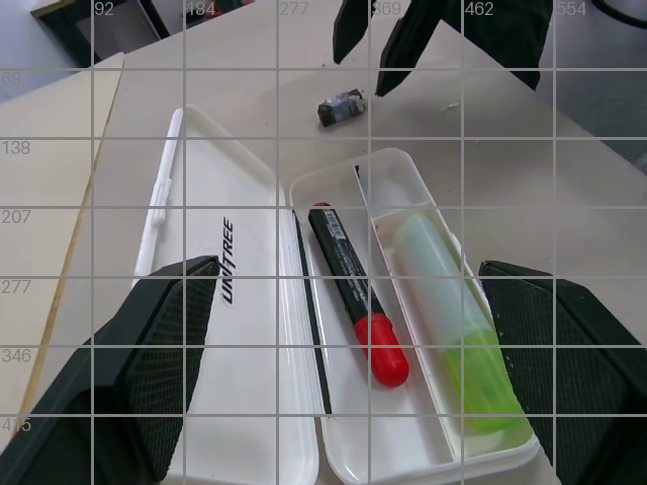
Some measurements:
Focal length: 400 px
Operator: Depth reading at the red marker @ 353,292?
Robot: 20.3 centimetres
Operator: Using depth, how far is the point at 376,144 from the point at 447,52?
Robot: 13.6 centimetres
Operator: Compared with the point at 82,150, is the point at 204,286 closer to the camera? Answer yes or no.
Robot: Yes
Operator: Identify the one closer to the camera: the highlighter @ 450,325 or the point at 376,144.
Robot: The highlighter @ 450,325
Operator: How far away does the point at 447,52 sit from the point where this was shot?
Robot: 35.7 centimetres
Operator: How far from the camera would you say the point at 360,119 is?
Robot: 32.8 centimetres
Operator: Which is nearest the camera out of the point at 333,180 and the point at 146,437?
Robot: The point at 146,437
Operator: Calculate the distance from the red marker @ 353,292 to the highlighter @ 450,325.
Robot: 4.9 centimetres
